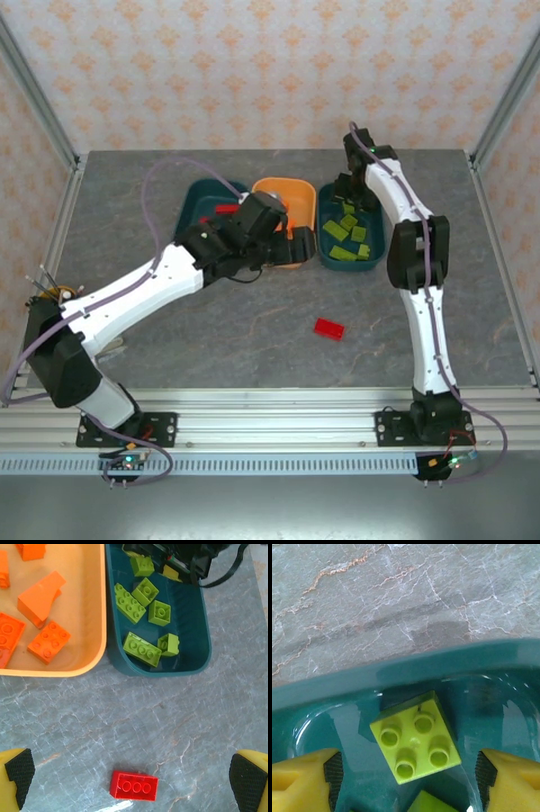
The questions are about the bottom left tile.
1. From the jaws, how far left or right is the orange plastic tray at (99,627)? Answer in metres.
0.041 metres to the left
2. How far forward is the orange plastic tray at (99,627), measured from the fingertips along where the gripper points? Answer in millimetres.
202 millimetres
